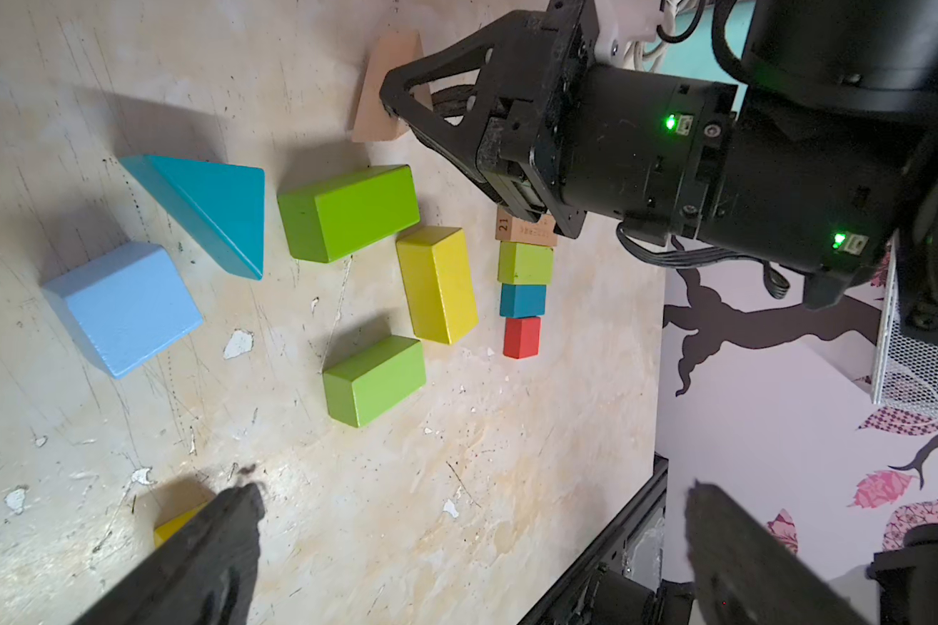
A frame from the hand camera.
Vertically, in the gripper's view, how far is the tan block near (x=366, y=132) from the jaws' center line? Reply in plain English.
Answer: Looking through the wrist camera, the vertical separation between the gripper's forward line and the tan block near (x=366, y=132) is 2.4 cm up.
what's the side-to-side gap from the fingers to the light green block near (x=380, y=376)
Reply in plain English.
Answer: To line the gripper up with the light green block near (x=380, y=376), it needs to move 4.2 cm to the left.
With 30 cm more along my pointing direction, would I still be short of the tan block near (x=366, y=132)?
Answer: No
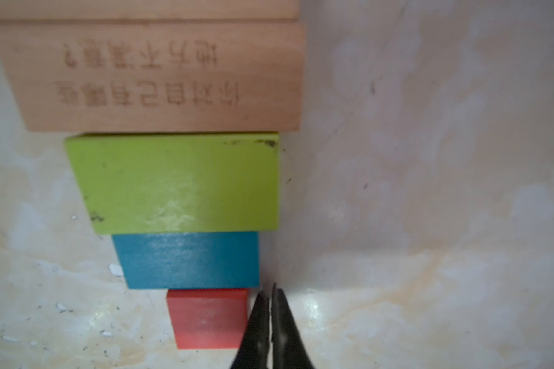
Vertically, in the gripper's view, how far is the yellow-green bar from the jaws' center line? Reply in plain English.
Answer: Looking through the wrist camera, the vertical separation between the gripper's forward line and the yellow-green bar is 5.9 cm up.
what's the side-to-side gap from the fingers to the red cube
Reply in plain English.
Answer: To line the gripper up with the red cube, it needs to move 2.4 cm to the left.
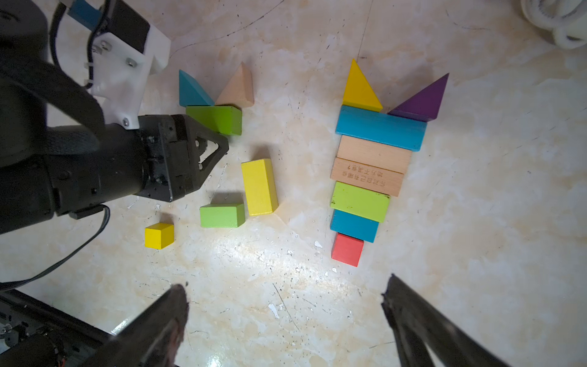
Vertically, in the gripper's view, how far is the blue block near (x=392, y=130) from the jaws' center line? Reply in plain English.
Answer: Looking through the wrist camera, the vertical separation between the gripper's forward line and the blue block near (x=392, y=130) is 3.1 cm up.
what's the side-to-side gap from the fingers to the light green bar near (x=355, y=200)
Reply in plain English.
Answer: To line the gripper up with the light green bar near (x=355, y=200), it needs to move 7.7 cm to the right.
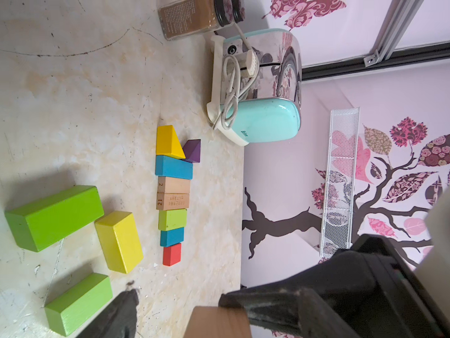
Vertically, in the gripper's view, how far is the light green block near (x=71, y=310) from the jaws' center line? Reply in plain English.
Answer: Looking through the wrist camera, the vertical separation between the gripper's forward line and the light green block near (x=71, y=310) is 9.2 cm down.
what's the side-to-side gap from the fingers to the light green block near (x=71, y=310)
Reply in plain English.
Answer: To line the gripper up with the light green block near (x=71, y=310), it needs to move 12.7 cm to the left.
